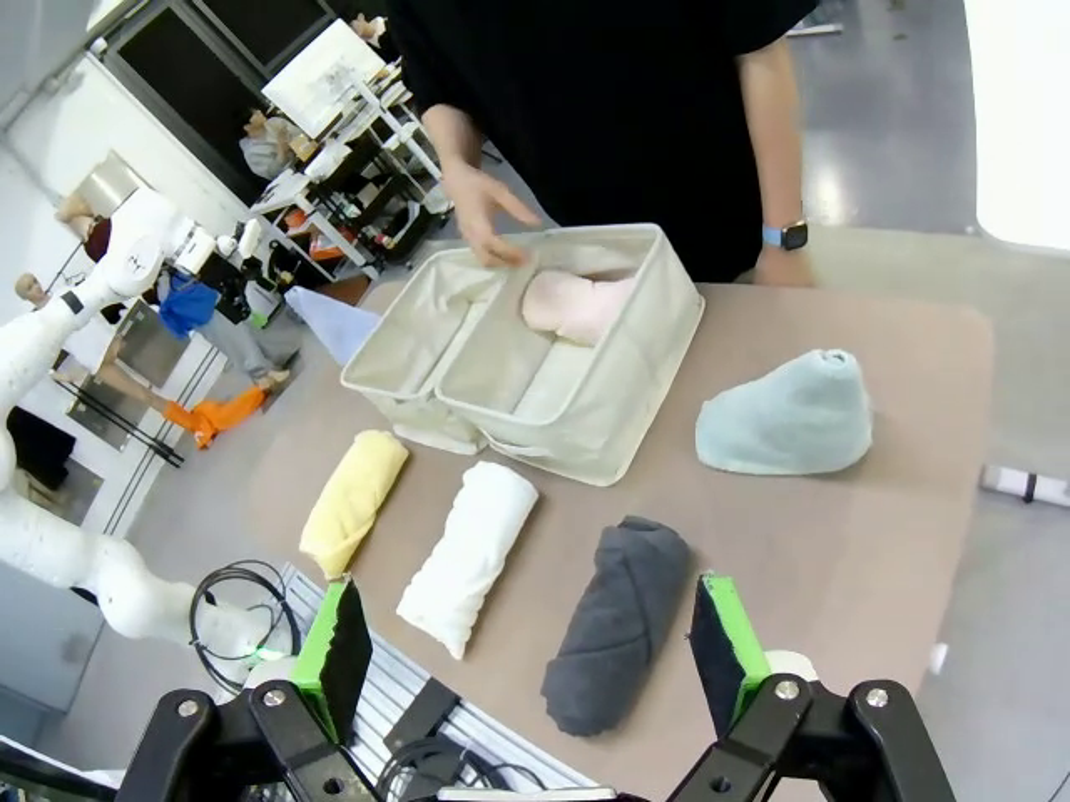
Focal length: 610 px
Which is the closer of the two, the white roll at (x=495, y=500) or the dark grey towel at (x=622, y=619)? The dark grey towel.
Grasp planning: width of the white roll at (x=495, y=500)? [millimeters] Approximately 76 millimeters.
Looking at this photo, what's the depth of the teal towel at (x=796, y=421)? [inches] Approximately 18.5 inches.
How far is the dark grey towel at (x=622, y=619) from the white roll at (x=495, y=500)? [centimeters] Approximately 21.5 centimeters.
